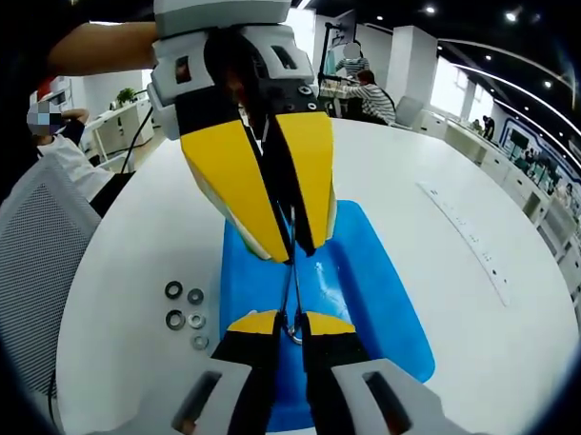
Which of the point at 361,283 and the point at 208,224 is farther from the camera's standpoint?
the point at 208,224

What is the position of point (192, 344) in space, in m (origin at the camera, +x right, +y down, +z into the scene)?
(-0.078, 0.100, 0.123)

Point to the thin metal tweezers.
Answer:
(290,286)

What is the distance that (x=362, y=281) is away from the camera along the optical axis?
0.537 ft

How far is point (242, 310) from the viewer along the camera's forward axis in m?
0.149

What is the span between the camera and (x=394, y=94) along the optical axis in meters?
2.957

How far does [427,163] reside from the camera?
44.8cm

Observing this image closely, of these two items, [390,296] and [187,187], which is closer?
[390,296]

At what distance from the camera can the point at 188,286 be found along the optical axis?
0.162 m

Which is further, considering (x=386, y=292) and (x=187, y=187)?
(x=187, y=187)

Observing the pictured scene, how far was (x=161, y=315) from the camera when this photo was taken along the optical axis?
136mm

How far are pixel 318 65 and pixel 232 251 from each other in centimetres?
430.1

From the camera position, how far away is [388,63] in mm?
2905

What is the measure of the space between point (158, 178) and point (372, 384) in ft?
1.281

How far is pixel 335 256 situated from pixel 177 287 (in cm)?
15.9

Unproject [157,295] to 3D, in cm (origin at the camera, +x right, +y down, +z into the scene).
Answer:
(-12.6, 7.3, 15.0)

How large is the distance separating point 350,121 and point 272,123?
28.42 inches

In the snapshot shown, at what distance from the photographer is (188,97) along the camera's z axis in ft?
0.188
